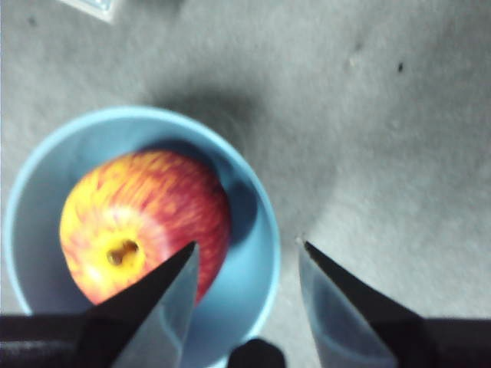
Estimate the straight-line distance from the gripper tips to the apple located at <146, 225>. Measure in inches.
I'd put it at 1.7 inches.
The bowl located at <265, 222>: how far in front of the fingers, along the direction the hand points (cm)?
Approximately 3.1 centimetres.
